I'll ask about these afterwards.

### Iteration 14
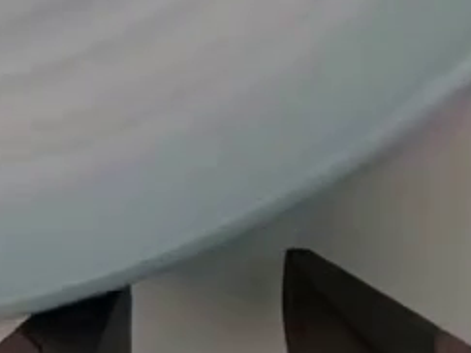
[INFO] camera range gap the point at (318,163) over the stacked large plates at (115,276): 2 cm

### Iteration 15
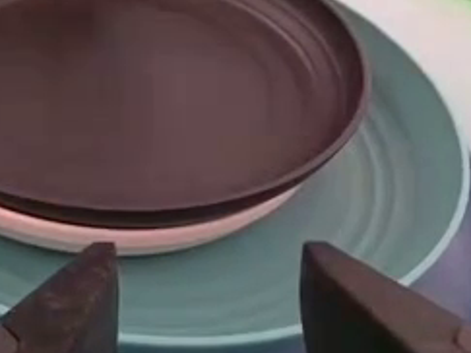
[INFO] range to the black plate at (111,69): 27 cm

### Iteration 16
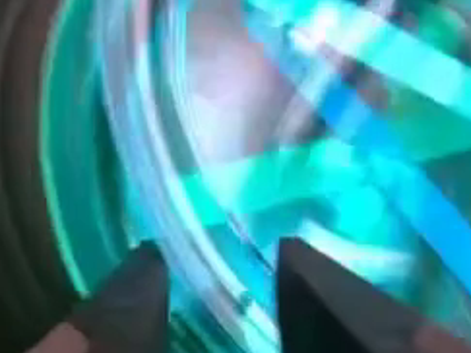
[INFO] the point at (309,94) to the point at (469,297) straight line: 6 cm
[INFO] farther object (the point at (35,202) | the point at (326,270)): the point at (35,202)
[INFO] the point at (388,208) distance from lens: 15 cm
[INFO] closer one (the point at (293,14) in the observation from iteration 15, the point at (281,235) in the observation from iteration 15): the point at (281,235) in the observation from iteration 15
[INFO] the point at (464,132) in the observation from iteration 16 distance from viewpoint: 16 cm
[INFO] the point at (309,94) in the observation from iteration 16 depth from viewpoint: 15 cm
